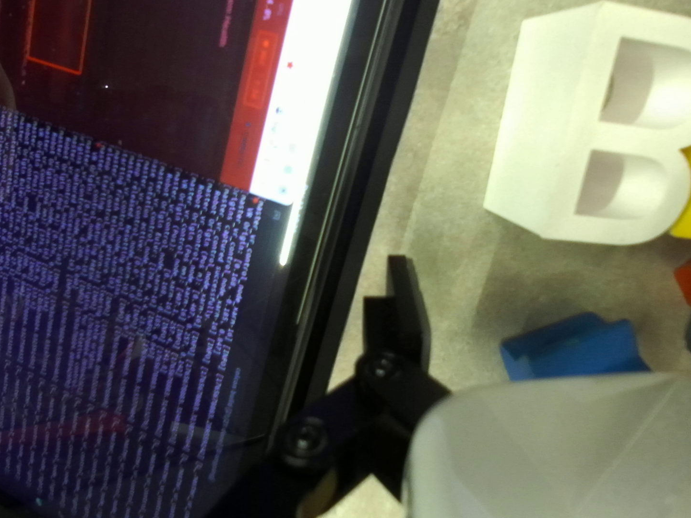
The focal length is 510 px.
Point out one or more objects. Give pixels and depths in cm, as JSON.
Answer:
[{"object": "lit glossy screen", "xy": [75, 288], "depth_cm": 19.6}]

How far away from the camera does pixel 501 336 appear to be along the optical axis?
20.8 centimetres

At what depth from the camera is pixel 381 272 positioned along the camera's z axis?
0.190 meters

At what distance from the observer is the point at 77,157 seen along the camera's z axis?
0.611ft

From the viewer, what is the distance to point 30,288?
20.4 centimetres

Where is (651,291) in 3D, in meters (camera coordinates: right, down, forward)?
(0.127, 0.013, 0.214)

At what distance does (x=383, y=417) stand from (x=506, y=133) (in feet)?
0.378

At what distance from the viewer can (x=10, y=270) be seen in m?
0.206

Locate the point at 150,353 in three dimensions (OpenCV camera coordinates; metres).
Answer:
(-0.072, 0.035, 0.189)

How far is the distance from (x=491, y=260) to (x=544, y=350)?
0.038 metres

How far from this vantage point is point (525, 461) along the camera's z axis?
7.0cm

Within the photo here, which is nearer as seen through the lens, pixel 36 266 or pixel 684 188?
pixel 684 188

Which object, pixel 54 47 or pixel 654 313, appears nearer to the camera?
pixel 54 47

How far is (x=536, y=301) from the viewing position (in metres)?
0.205

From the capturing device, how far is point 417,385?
0.101 m

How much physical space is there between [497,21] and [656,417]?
0.139 meters

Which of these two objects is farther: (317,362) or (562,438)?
(317,362)

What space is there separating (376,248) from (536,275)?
0.216ft
